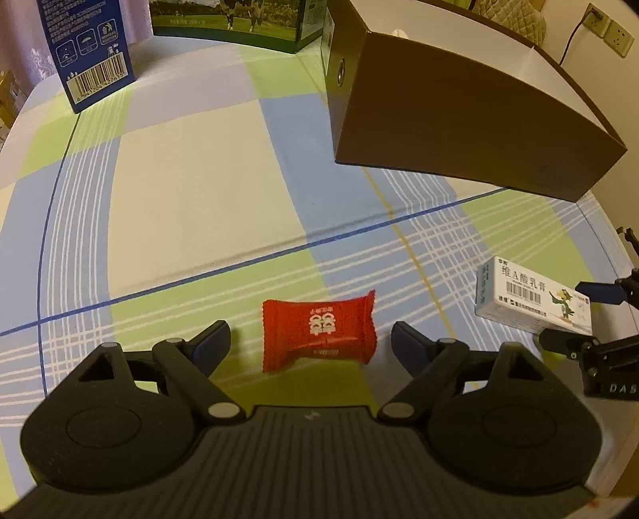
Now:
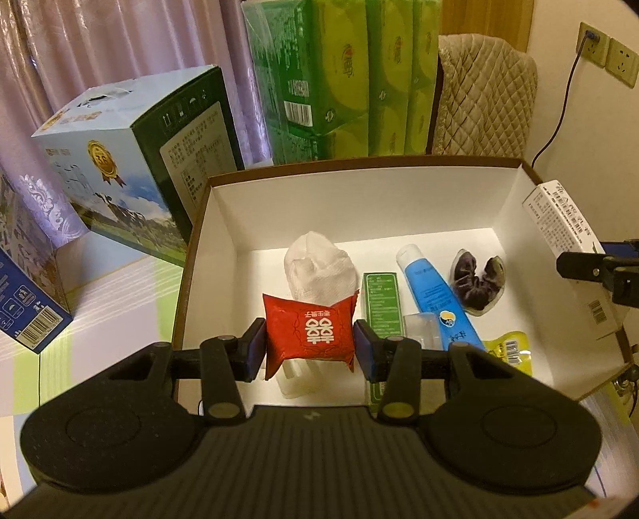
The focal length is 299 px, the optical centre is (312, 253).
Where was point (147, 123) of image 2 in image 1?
out of view
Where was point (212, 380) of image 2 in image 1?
on the gripper
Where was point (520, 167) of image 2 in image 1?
[533, 48]
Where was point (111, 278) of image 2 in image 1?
[187, 54]
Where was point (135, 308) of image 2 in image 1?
[220, 66]
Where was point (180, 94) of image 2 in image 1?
out of view
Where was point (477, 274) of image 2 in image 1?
hidden
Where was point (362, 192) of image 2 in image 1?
[431, 22]
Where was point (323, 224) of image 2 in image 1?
hidden
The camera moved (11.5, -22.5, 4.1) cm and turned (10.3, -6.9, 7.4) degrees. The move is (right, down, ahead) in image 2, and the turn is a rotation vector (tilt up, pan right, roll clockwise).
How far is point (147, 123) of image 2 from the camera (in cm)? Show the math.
Same point in image 1: out of view, so can't triangulate
Depth by eye ≈ 19.2 cm
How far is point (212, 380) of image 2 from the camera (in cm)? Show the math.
Same point in image 1: it moves with the camera, so can't triangulate
Depth by eye ≈ 7.3 cm
